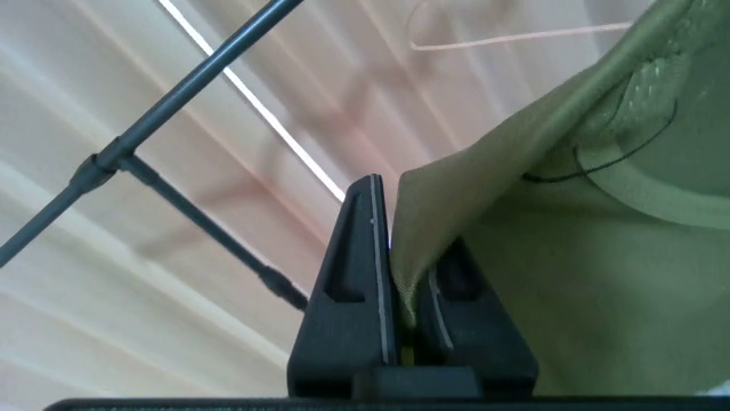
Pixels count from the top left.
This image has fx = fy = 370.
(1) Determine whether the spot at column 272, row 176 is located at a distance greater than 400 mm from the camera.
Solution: Yes.
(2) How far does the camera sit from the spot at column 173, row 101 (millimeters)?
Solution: Approximately 432 mm.
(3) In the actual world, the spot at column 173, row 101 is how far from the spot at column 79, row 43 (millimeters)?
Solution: Approximately 318 mm.
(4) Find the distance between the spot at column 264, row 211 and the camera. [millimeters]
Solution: Approximately 826 mm.
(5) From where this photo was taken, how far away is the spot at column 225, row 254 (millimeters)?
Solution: Approximately 858 mm.
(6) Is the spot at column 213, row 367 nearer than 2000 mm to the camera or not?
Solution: Yes.
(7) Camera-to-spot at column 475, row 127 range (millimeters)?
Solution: Approximately 818 mm.
